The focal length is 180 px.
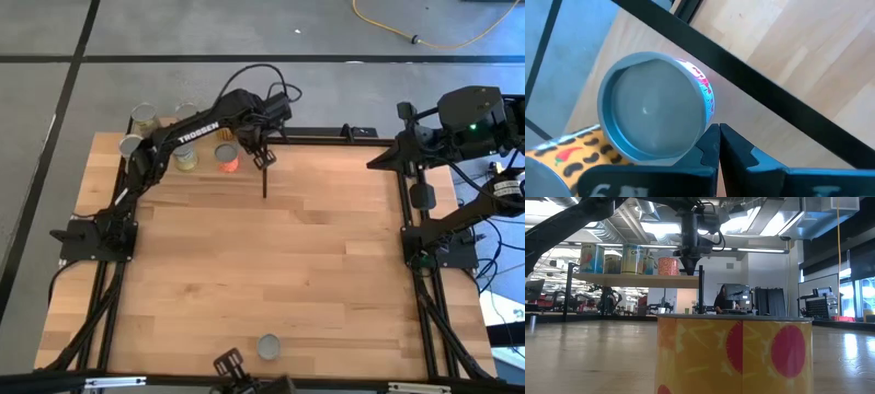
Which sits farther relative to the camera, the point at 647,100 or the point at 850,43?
the point at 850,43

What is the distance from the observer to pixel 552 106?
143.2 centimetres

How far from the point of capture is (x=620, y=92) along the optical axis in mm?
116

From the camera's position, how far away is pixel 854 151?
0.078 meters

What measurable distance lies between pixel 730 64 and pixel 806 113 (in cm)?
4.1

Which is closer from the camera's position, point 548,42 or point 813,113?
point 813,113

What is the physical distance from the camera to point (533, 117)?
1.501m

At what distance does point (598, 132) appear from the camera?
12.5 cm

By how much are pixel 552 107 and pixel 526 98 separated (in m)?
0.279

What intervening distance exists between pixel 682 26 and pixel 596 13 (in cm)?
144.7

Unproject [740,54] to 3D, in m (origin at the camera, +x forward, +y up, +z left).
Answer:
(0.249, 0.065, -0.055)

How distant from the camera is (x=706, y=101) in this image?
111mm

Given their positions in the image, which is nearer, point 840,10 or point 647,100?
point 647,100

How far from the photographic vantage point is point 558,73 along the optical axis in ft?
4.477

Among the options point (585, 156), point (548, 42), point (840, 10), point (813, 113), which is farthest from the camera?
point (548, 42)

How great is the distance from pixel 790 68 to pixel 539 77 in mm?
1852

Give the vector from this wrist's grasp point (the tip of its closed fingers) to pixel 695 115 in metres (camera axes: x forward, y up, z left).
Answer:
(0.002, 0.010, 0.014)

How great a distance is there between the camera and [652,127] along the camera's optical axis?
0.383 ft

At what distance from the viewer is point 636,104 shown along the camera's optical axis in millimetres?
116

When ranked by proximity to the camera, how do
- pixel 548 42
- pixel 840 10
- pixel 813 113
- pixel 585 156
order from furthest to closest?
pixel 548 42
pixel 840 10
pixel 585 156
pixel 813 113

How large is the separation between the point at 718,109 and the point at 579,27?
1446 millimetres

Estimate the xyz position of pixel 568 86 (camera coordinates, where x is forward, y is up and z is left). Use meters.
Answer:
(1.362, 0.110, 1.035)

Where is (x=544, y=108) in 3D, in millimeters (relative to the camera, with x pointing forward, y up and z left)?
(1457, -69, 1308)

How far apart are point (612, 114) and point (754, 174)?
0.101m

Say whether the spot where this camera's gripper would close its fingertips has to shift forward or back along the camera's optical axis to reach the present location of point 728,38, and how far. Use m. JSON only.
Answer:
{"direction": "forward", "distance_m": 0.139}

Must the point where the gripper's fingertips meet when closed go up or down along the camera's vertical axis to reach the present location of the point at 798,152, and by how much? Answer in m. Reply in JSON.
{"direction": "down", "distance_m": 0.056}

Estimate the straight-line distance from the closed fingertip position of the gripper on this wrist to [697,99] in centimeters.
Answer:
2.3
